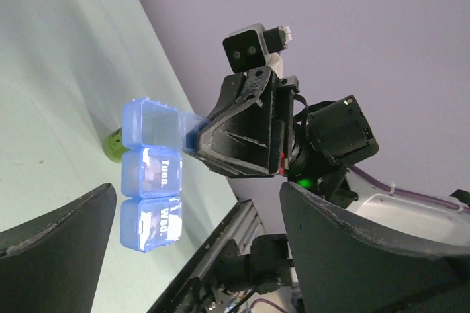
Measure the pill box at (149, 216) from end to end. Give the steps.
Physical size ~ 2.9 cm
Opposite edges: (149, 198), (151, 249)
Size in pixels = sqrt((151 - 149)**2 + (249 - 198)**2) = 51 px
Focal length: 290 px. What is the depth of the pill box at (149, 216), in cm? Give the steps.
Depth = focal length * physical size / size in pixels = 290 * 2.9 / 51 = 16.5 cm
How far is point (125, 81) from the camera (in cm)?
55.5
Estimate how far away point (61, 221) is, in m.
0.093
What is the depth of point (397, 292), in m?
0.062
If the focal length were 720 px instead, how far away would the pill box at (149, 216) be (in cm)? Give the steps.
Depth = focal length * physical size / size in pixels = 720 * 2.9 / 51 = 40.9 cm
